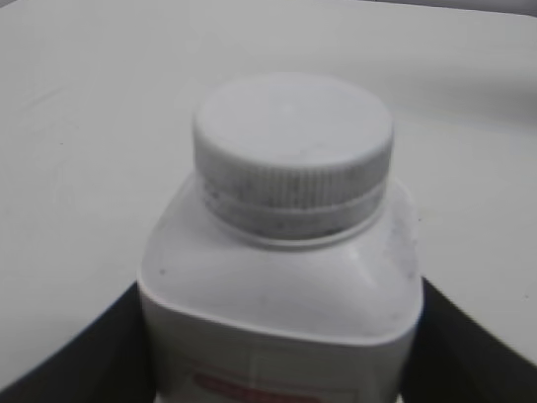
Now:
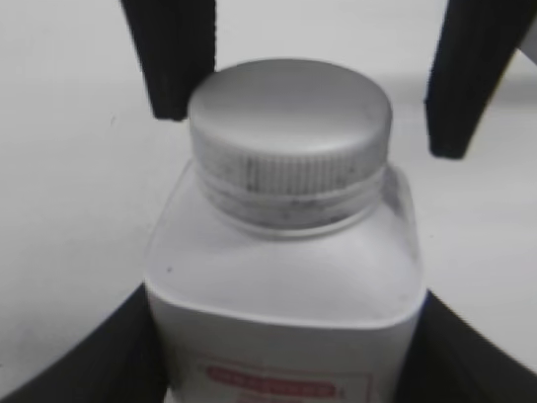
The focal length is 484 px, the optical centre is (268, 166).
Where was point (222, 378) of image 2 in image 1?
moved
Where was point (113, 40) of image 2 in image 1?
[200, 44]
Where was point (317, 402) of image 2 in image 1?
moved
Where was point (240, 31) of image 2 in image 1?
[326, 47]
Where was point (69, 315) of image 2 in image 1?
hidden
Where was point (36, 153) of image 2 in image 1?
[118, 148]
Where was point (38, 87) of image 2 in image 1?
[126, 82]
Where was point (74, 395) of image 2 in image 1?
on the gripper
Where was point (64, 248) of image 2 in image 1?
[136, 249]
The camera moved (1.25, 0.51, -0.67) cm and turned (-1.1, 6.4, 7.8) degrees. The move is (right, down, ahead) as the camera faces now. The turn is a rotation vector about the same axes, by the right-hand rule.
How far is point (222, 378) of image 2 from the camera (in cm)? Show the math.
In image 1: it moved, so can't triangulate
Estimated depth ≈ 9.1 cm
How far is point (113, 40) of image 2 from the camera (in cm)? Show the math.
In image 1: (200, 44)
Lens distortion: small
Corrected for the turn = (200, 44) rotated by (1.1, -6.4, -7.8) degrees = (126, 45)
Parallax in x = 126 - 113 = 13 px
Pixels from centre = 126 - 268 = -142 px
Depth = (focal length × move right - pixels from centre × move ahead) / parallax = (484 × 1.25 - (-142) × (-0.67)) / 13 = (605 - 95.14) / 13 = 509.86 / 13 = 39.2 cm
